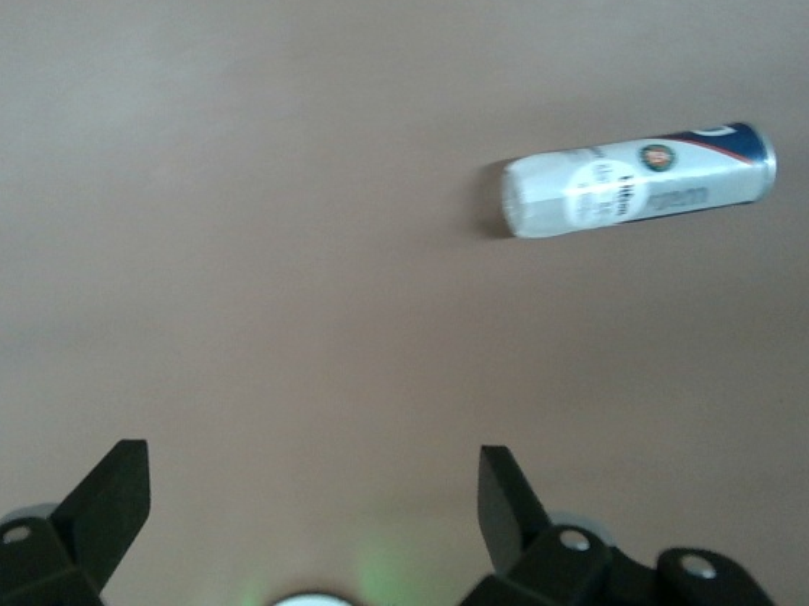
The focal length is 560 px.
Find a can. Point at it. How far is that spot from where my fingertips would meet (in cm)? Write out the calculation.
Where the fingertips would meet: pixel (315, 477), depth ≈ 16.4 cm
Can: pixel (559, 193), depth ≈ 47.4 cm
Ahead = object depth - fingertip depth = 47.4 - 16.4 = 31.0 cm
Right of the fingertips ≈ 18.7 cm
Down from the fingertips ≈ -12.3 cm
Straight-line distance = sqrt(ahead^2 + right^2 + down^2) = sqrt(31.0^2 + 18.7^2 + (-12.3)^2) = 38.2 cm
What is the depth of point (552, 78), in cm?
51.6
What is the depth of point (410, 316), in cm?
57.9
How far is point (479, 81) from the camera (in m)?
0.516
